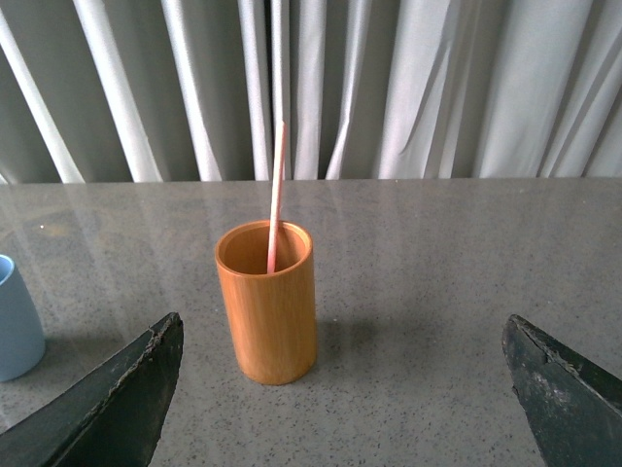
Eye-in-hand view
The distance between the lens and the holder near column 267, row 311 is 304 millimetres.
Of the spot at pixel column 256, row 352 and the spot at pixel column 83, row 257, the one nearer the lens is the spot at pixel column 256, row 352.
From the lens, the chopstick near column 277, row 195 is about 340 millimetres away.
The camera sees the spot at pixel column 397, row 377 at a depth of 361 millimetres.
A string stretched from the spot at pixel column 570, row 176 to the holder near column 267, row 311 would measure 663 millimetres.
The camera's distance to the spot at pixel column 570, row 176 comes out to 698 millimetres.
